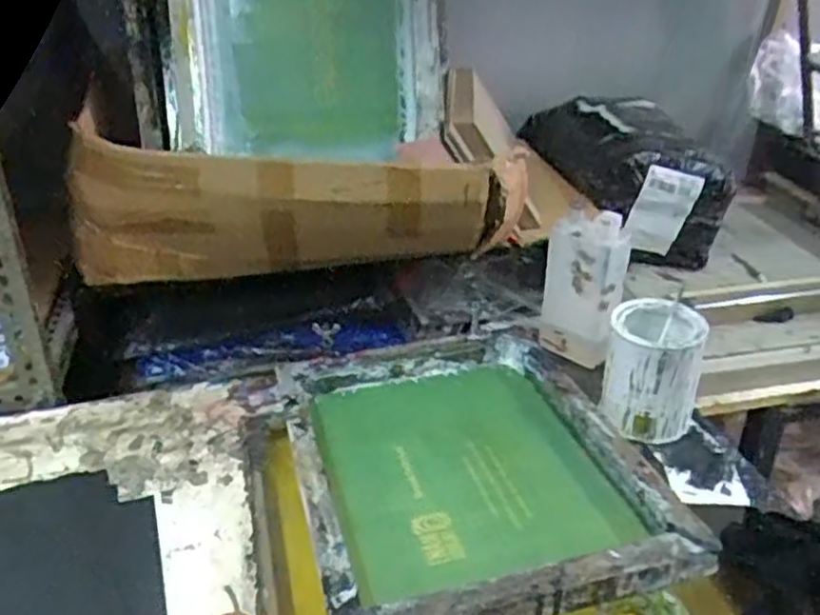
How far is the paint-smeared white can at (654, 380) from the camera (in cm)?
91.6
